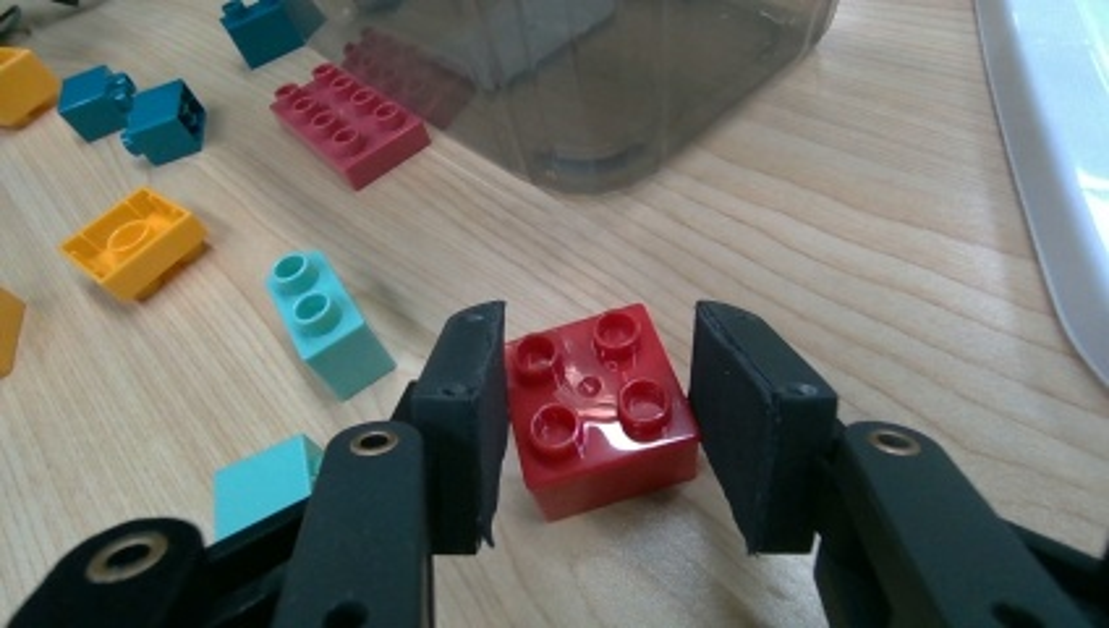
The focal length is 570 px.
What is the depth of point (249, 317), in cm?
16.0
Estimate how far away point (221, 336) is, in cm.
15.8
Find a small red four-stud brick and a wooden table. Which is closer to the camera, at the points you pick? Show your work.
Small red four-stud brick: at (602, 393), depth: about 9.4 cm
Wooden table: at (848, 223), depth: about 14.3 cm
Depths: 9.4 < 14.3
Closer: small red four-stud brick
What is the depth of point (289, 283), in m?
0.133
